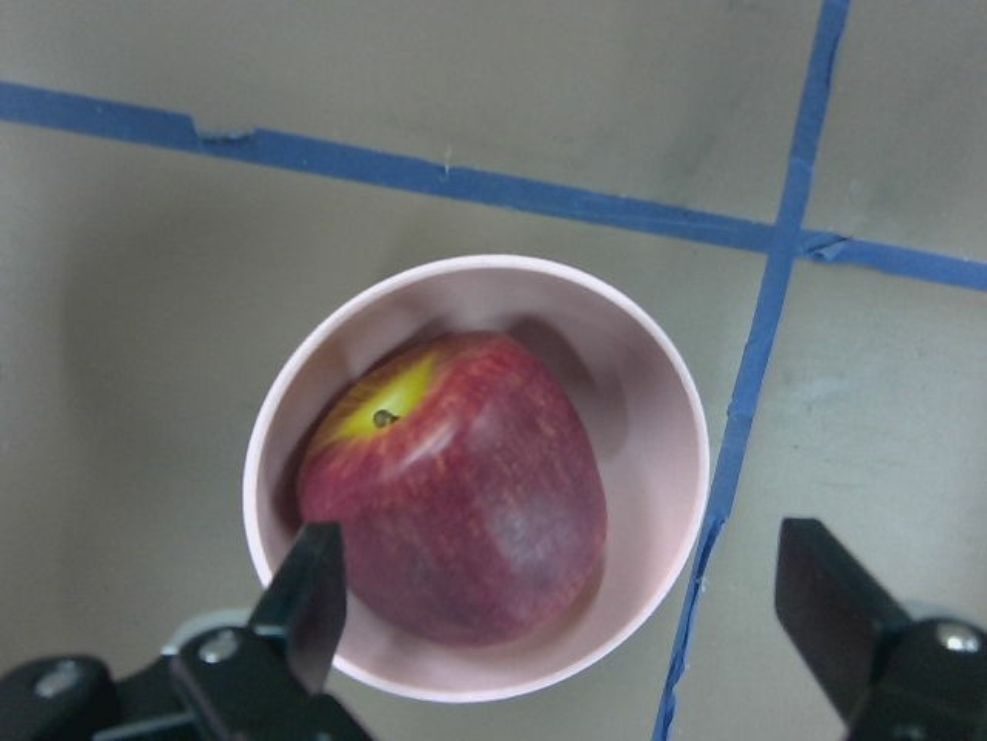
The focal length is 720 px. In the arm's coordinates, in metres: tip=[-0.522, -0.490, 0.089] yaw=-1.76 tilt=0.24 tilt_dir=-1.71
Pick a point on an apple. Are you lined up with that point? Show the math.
Apple: at (451, 463)
Going straight down, the gripper lands at: (533, 506)
Offset right in the picture ≈ -0.021 m
Offset up in the picture ≈ 0.013 m
Picture right, in the arm's axes = (cos(yaw), sin(yaw)) = (cos(-1.76), sin(-1.76)) = (-0.188, -0.982)
Picture up, in the arm's axes = (-sin(yaw), cos(yaw)) = (0.982, -0.188)
Move = offset right * picture right + offset up * picture up = -0.021 * (-0.188, -0.982) + 0.013 * (0.982, -0.188) = (0.017, 0.018) m
Goal = tip + move = (-0.522, -0.490) + (0.017, 0.018) = (-0.505, -0.472) m
Distance to move = sqrt(0.017^2 + 0.018^2) = 0.025 m
Lined up (within 0.02 m)? 0.025 >= 0.02, so no
